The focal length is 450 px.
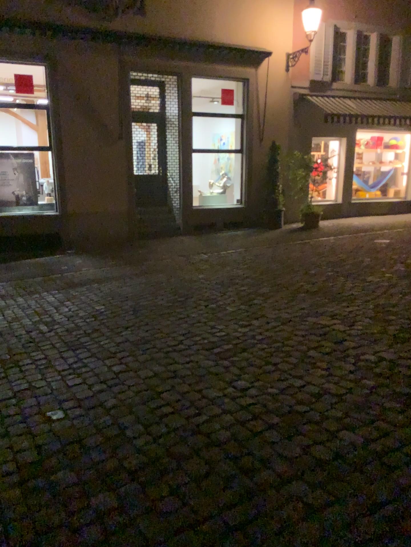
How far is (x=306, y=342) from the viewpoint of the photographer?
4121 mm

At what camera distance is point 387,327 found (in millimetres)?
4348

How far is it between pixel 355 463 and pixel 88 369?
226cm

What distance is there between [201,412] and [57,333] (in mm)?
2318

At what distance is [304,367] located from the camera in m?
3.57

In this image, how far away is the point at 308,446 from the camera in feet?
8.29

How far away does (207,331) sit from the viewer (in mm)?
4551

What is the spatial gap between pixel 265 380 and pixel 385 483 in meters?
1.29

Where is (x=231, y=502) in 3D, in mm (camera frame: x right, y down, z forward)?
(124, 1101, 2121)

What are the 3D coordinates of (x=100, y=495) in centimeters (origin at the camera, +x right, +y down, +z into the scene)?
(-52, 113, 224)

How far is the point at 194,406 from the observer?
3.06 m

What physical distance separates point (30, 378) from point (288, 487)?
233cm

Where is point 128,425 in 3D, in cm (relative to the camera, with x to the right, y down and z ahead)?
(-48, 100, 286)

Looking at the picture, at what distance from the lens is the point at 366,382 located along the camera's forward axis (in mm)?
3240

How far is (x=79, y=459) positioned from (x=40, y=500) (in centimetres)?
34

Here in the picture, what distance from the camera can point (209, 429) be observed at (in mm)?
2760

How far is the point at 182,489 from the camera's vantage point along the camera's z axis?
224 cm
